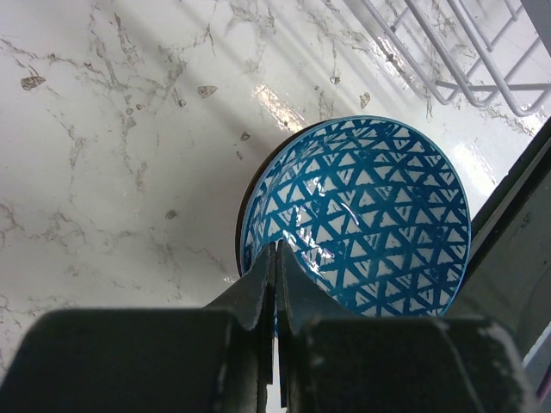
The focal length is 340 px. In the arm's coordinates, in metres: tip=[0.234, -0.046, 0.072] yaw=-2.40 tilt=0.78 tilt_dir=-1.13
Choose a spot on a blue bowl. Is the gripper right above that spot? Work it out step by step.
Blue bowl: pixel (364, 197)
Going straight down, the gripper lands at: (260, 234)
Offset right in the picture ≈ 0.062 m
Offset up in the picture ≈ 0.018 m
Picture right, in the arm's axes = (cos(yaw), sin(yaw)) = (cos(-2.40), sin(-2.40)) = (-0.737, -0.675)
Picture up, in the arm's axes = (-sin(yaw), cos(yaw)) = (0.675, -0.737)
Move = offset right · picture right + offset up · picture up = 0.062 · (-0.737, -0.675) + 0.018 · (0.675, -0.737) = (-0.034, -0.055) m
New position = tip + move = (0.234, -0.046) + (-0.034, -0.055) = (0.200, -0.101) m
Length of the move = √((-0.034)² + (-0.055)²) = 0.065 m
Lined up (within 0.02 m)? 0.065 ≥ 0.02, so no
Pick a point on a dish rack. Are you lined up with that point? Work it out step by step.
Dish rack: pixel (458, 13)
Going straight down, the gripper lands at: (260, 234)
Offset right in the picture ≈ 0.155 m
Offset up in the picture ≈ 0.143 m
Picture right, in the arm's axes = (cos(yaw), sin(yaw)) = (cos(-2.40), sin(-2.40)) = (-0.737, -0.675)
Picture up, in the arm's axes = (-sin(yaw), cos(yaw)) = (0.675, -0.737)
Move = offset right · picture right + offset up · picture up = 0.155 · (-0.737, -0.675) + 0.143 · (0.675, -0.737) = (-0.018, -0.210) m
New position = tip + move = (0.234, -0.046) + (-0.018, -0.210) = (0.216, -0.256) m
Length of the move = √((-0.018)² + (-0.210)²) = 0.211 m
Lined up (within 0.02 m)? 0.211 ≥ 0.02, so no
